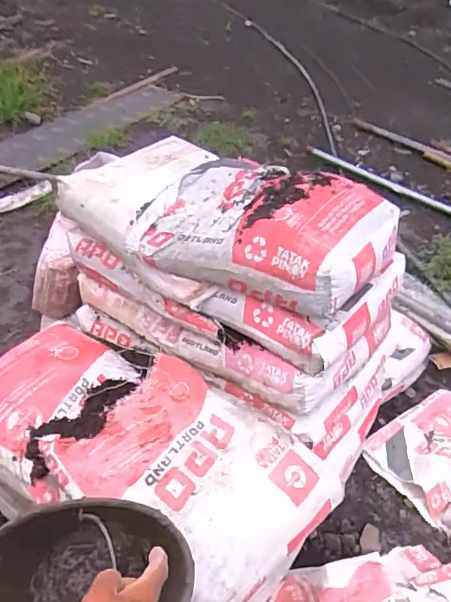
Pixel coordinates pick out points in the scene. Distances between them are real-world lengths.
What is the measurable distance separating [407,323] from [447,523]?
65.8 cm

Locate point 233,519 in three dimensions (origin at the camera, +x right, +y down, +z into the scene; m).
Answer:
(0.012, 0.351, 0.749)

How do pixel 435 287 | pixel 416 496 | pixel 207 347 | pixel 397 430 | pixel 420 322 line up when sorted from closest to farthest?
pixel 207 347, pixel 416 496, pixel 397 430, pixel 420 322, pixel 435 287

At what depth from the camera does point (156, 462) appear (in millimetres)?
848

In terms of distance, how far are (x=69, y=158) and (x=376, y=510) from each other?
2301mm

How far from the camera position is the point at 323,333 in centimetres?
88.0

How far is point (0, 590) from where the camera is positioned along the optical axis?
2.023ft

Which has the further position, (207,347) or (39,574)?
(207,347)

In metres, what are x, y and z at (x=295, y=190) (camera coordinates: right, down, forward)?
(0.136, -0.206, 0.956)

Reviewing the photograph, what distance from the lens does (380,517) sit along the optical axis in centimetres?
131.8

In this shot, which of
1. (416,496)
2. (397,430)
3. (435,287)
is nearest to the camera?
(416,496)

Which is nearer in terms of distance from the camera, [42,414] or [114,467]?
[114,467]

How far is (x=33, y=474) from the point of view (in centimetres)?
97.5

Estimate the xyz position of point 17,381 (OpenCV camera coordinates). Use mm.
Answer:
(-461, 182, 1112)

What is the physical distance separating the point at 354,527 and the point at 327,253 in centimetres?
86.9

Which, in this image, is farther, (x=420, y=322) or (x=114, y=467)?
(x=420, y=322)

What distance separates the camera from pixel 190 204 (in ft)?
3.450

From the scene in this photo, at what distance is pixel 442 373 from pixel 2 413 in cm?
139.9

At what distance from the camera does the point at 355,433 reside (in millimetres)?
1134

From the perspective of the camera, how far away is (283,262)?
0.835 metres

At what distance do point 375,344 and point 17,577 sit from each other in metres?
0.783

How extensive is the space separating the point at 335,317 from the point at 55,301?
972 mm

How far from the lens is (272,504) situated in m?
0.779
